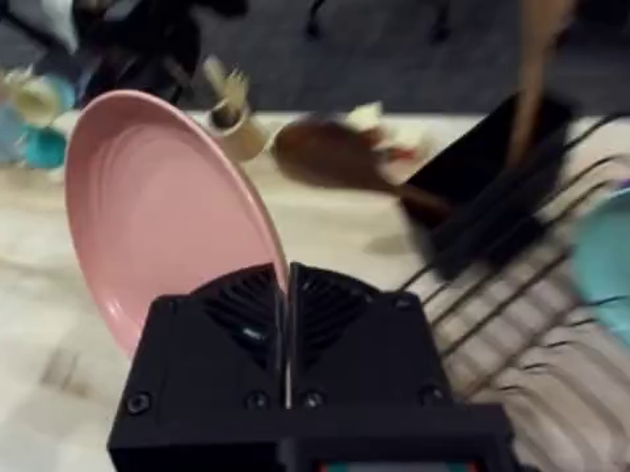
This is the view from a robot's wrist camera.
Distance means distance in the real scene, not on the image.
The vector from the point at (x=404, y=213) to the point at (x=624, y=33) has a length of 1594 mm.
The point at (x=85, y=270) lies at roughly 250 mm from the camera.
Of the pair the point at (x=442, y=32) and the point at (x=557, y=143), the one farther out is the point at (x=442, y=32).
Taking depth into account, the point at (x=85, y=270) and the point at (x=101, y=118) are 86 mm apart.
